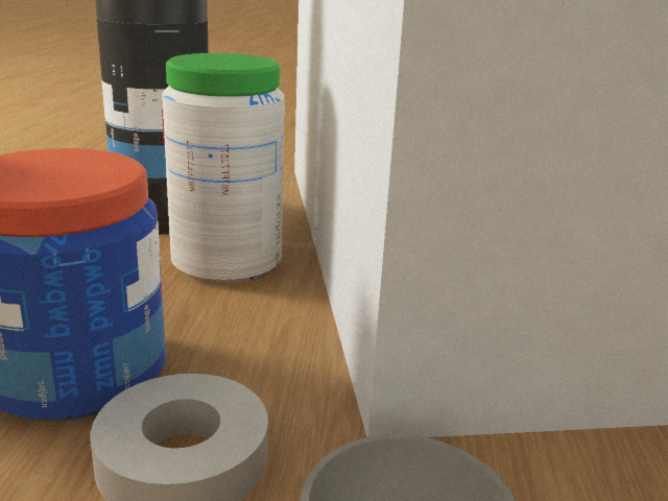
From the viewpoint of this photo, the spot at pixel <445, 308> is two hundred eighty-six millimetres away.
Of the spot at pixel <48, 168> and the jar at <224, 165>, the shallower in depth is the spot at pixel <48, 168>.
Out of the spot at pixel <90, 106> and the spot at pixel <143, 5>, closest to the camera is the spot at pixel <143, 5>.
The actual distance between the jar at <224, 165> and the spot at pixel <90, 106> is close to five hundred fifty-five millimetres.
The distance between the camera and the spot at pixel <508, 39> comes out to two hundred forty-three millimetres.
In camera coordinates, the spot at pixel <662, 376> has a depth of three hundred sixteen millimetres.
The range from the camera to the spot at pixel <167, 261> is four hundred seventy millimetres.
